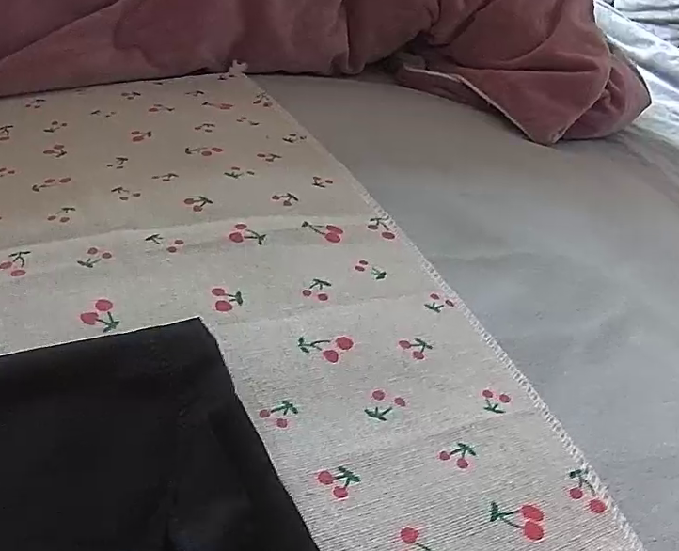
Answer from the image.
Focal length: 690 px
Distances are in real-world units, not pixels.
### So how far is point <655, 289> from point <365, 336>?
Approx. 6.8 in

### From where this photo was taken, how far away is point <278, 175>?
Approx. 13.2 in

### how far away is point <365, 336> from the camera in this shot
Approx. 9.7 in

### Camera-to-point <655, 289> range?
Approx. 12.9 in

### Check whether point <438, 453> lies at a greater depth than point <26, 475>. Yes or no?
Yes

